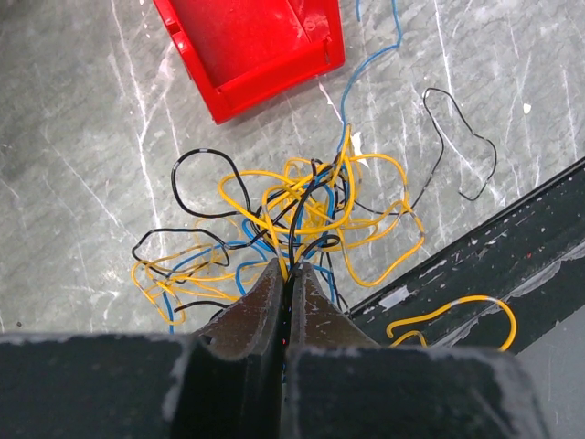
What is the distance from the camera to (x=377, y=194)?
0.360 meters

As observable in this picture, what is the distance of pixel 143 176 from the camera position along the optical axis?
1.112 feet

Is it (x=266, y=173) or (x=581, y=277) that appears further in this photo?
(x=581, y=277)

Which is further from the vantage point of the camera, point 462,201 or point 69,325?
point 462,201

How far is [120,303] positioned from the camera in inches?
13.20

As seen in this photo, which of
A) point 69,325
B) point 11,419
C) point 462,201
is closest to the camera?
point 11,419

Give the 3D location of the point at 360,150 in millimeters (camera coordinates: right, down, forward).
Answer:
(63, -63, 359)

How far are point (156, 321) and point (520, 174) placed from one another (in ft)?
1.195

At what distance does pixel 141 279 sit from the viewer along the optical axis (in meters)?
0.337

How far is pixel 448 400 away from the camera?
0.100 ft

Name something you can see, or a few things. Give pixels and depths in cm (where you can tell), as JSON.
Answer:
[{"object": "black rail", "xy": [555, 238], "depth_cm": 37.6}, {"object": "red bin", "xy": [258, 41], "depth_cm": 34.9}, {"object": "blue strand", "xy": [398, 41]}]

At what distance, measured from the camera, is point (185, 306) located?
34.1 cm

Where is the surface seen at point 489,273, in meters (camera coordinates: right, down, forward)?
(0.189, 0.051, 0.368)

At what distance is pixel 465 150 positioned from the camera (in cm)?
36.9

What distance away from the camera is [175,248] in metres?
0.341

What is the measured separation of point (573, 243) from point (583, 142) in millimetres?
104

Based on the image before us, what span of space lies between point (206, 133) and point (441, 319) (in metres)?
0.273

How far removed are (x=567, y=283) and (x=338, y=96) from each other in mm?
288
